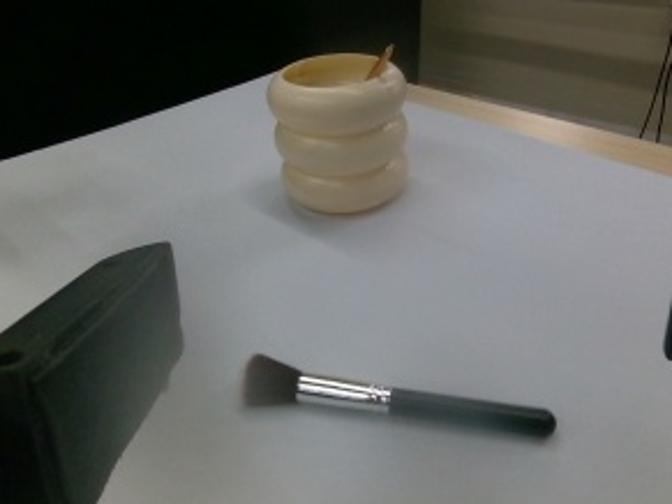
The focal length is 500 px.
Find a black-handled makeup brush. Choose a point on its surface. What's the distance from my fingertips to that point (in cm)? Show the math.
Where the fingertips would meet: pixel (415, 255), depth ≈ 11.2 cm
Black-handled makeup brush: pixel (275, 382), depth ≈ 24.6 cm
Forward = object depth - fingertip depth = 24.6 - 11.2 = 13.4 cm
Right of the fingertips ≈ -5.8 cm
Down from the fingertips ≈ 7.0 cm
Straight-line distance = sqrt(forward^2 + right^2 + down^2) = sqrt(13.4^2 + (-5.8)^2 + 7.0^2) = 16.2 cm
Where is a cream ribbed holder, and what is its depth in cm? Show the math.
Location: (340, 130)
Opposite edges: (275, 136), (406, 129)
Apparent size = sqrt((406 - 275)^2 + (136 - 129)^2) = 131 px
Physical size ≈ 9.6 cm
Depth = focal length * physical size / apparent size = 500 * 9.6 / 131 = 36.6 cm
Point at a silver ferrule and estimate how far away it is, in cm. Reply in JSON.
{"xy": [326, 391], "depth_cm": 23.9}
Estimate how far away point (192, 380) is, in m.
0.26
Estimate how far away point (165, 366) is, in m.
0.08
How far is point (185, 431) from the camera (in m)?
0.23
